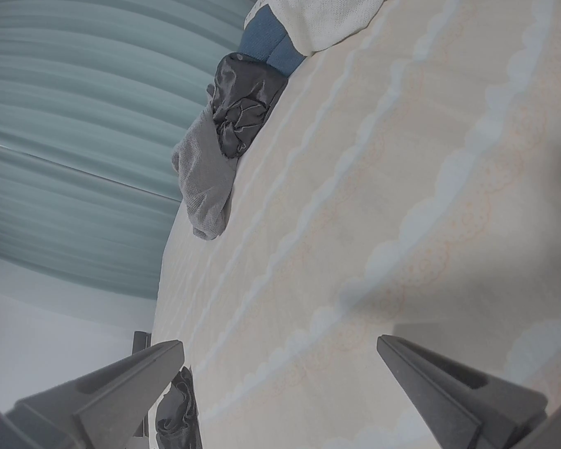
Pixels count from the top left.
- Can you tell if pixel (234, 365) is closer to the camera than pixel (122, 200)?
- yes
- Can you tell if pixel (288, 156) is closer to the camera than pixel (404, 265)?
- no
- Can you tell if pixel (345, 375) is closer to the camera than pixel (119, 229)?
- yes
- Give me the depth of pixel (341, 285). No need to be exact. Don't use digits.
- thirteen centimetres
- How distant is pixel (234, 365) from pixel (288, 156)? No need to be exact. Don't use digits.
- twenty-four centimetres
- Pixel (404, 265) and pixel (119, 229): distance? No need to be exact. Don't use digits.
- two hundred twenty-two centimetres
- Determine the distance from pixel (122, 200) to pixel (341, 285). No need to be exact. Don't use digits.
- one hundred ninety-six centimetres
